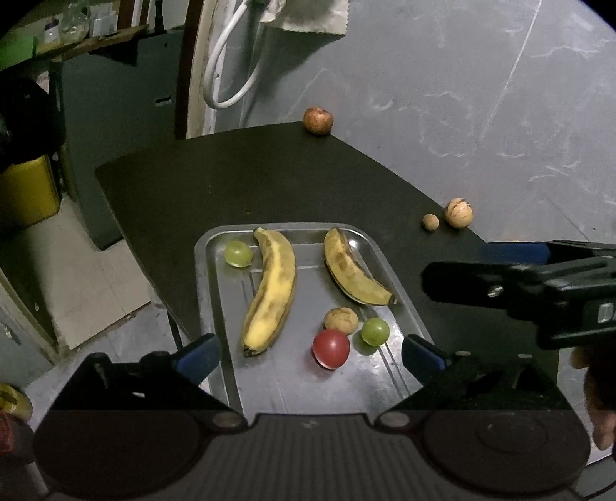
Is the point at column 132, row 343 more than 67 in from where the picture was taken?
no
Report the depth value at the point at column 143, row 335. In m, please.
0.912
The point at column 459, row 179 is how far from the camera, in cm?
45.9
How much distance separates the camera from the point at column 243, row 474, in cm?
4.2
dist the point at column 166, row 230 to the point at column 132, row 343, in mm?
840
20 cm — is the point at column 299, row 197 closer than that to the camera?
no
